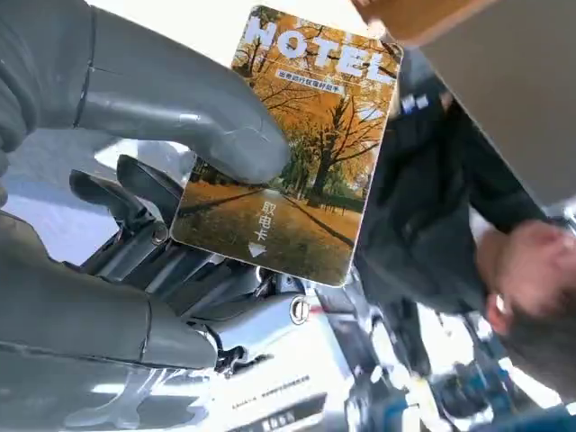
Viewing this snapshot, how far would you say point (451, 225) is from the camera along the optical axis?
1.968ft

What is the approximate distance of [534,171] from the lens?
0.290m

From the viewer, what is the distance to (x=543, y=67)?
31.5 cm

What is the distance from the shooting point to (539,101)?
307 mm

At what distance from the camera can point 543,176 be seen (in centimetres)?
28.6

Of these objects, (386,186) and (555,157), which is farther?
(386,186)

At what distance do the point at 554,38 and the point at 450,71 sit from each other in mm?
80

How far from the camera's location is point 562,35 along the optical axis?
320mm

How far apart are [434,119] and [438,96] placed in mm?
37

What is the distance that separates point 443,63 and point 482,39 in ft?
0.123

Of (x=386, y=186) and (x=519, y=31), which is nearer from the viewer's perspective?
(x=519, y=31)

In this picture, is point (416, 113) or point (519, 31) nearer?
point (519, 31)

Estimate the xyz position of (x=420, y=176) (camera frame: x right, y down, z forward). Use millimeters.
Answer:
(207, -61, 617)

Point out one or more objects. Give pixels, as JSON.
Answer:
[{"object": "hotel key card", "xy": [294, 144]}]

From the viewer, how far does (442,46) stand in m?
0.358

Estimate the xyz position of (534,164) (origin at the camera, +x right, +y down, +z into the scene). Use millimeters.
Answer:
(181, -38, 292)

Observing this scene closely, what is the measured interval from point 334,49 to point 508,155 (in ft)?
0.761

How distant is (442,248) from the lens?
1.997 feet
